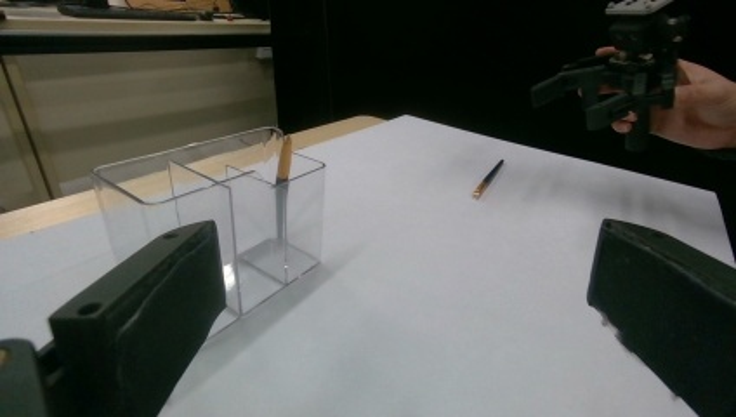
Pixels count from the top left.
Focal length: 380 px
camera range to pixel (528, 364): 23.8 cm.
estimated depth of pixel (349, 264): 31.3 cm.
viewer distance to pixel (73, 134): 126.2 cm.
